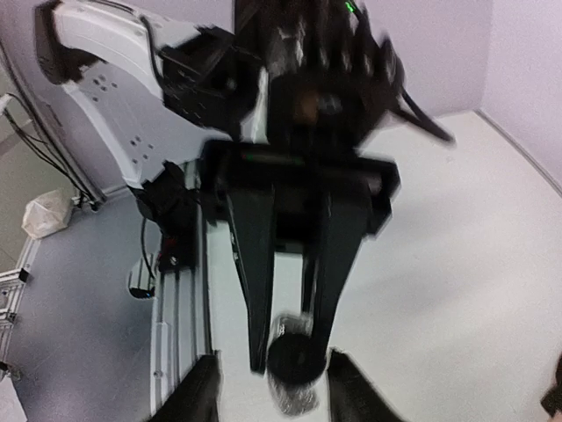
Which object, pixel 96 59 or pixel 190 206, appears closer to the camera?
pixel 96 59

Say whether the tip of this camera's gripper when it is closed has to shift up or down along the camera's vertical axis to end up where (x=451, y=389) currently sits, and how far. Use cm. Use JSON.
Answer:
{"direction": "down", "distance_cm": 17.0}

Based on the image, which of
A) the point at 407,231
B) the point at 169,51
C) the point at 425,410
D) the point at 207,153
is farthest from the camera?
the point at 407,231

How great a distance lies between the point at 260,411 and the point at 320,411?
7.7 centimetres

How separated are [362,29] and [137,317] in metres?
0.515

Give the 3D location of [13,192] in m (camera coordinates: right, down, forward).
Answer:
(-1.203, -0.091, 1.033)

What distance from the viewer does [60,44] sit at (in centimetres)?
25.3

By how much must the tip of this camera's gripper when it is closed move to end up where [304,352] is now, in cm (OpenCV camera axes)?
(0.9, 0.5, 1.7)

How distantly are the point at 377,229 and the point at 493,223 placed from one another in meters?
0.416

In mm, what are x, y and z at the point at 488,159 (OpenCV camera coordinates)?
(458, -112, 531)

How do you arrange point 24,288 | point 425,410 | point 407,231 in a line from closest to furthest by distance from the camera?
point 425,410, point 407,231, point 24,288

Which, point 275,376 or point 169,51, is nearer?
point 275,376

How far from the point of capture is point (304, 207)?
14.0 cm

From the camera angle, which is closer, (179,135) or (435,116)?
(179,135)

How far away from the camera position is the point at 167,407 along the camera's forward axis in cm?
6.2

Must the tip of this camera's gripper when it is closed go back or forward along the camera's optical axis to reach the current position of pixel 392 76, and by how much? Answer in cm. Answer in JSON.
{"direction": "back", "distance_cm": 2.9}

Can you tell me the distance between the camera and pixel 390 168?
0.480ft

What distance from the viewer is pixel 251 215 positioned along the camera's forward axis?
0.126 m

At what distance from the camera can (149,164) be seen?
428 millimetres

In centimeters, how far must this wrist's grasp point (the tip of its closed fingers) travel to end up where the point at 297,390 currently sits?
2.2

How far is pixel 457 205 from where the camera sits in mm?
475

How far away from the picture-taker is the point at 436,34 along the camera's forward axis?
0.528 meters

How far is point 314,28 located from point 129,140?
39.8 centimetres

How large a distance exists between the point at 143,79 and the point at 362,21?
0.233 meters

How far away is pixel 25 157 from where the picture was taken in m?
0.945

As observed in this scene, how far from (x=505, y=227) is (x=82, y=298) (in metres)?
0.800

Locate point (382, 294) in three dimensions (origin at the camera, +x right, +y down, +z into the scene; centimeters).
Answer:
(15.4, 11.9, 40.5)
